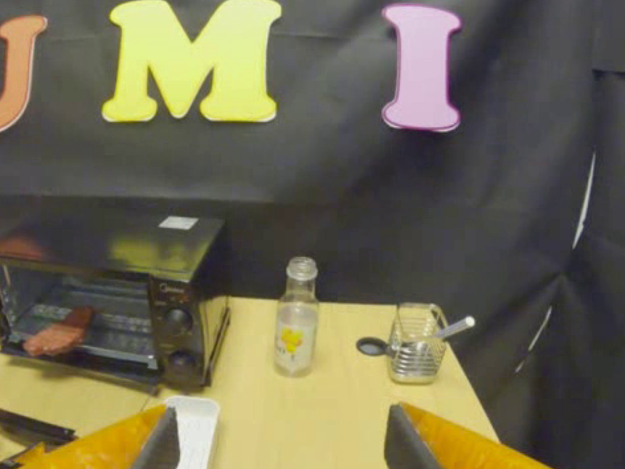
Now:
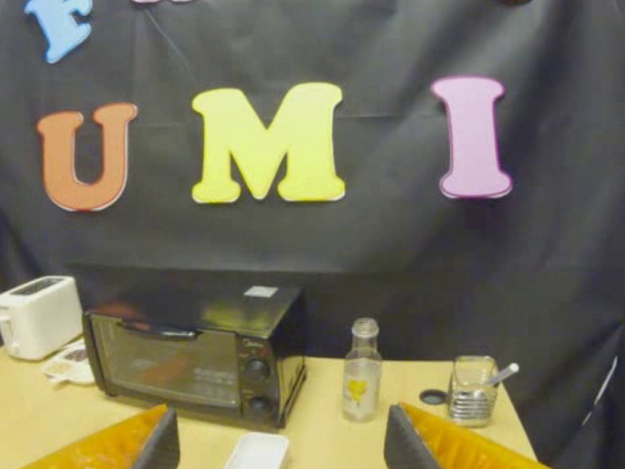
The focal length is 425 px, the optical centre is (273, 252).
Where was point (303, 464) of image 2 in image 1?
[237, 430]
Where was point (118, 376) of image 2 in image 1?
[18, 327]
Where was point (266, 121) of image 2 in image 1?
[193, 34]
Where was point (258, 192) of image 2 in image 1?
[178, 110]
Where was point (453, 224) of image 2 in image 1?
[392, 156]
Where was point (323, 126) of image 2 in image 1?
[257, 42]
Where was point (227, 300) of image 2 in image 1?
[139, 234]
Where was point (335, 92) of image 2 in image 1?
[274, 7]
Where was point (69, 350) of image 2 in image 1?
out of view
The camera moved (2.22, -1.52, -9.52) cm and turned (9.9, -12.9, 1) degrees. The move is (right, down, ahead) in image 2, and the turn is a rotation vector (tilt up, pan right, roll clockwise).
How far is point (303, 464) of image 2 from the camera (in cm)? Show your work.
In image 1: (237, 430)
Lens distortion: too large to triangulate
Depth: about 51.1 cm
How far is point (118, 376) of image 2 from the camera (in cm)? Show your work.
In image 1: (18, 327)
Lens distortion: too large to triangulate
Depth: about 65.7 cm
